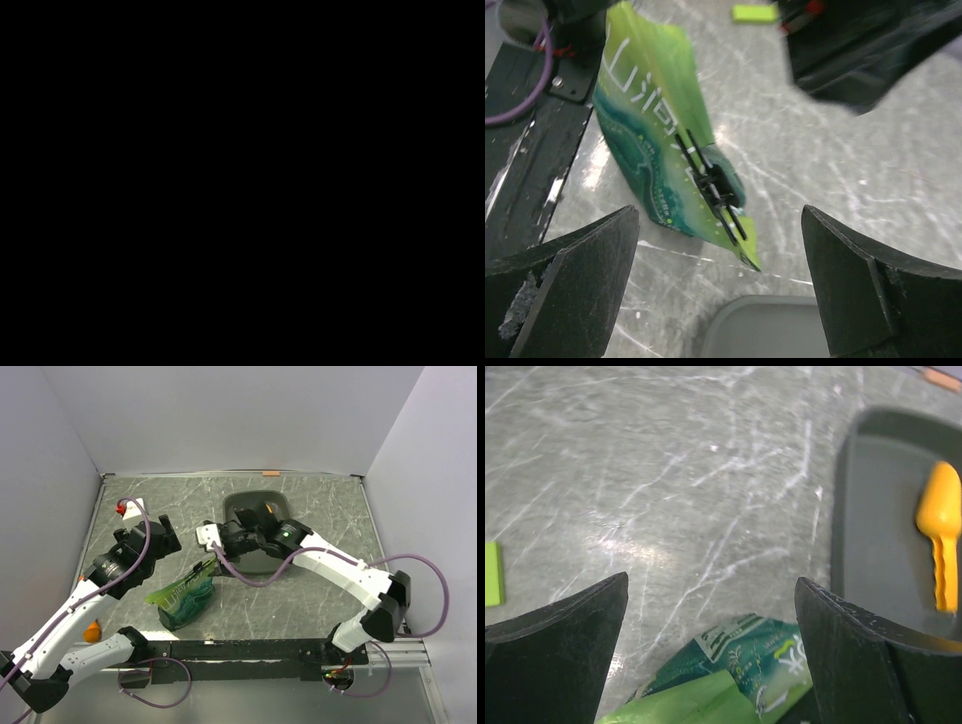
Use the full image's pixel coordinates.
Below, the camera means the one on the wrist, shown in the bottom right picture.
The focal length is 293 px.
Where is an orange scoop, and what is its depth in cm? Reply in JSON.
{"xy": [940, 511], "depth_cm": 43.3}
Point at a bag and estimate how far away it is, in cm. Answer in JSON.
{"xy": [738, 679], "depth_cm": 26.4}
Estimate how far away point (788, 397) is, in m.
0.478
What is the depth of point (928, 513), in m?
0.443
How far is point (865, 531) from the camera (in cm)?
46.0
